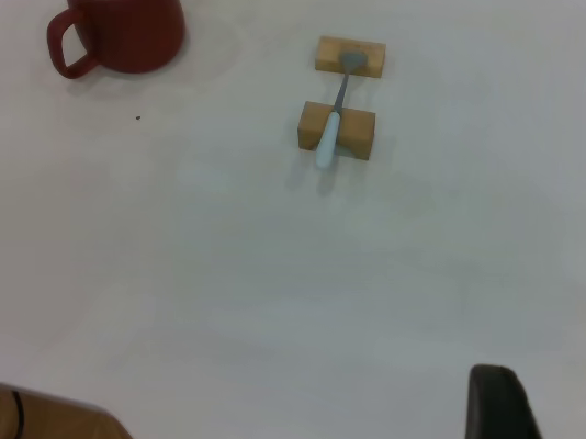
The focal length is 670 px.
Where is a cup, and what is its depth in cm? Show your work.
Pixel: (121, 20)
Edge pixels: (53, 19), (183, 19)
Size in the image = 183 - 53 = 130 px
Real size ≈ 10.7 cm
Depth = focal length · real size / size in the image = 670 · 10.7 / 130 = 55.1 cm
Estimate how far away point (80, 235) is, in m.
0.518
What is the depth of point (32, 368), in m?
0.467
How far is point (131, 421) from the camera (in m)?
0.451
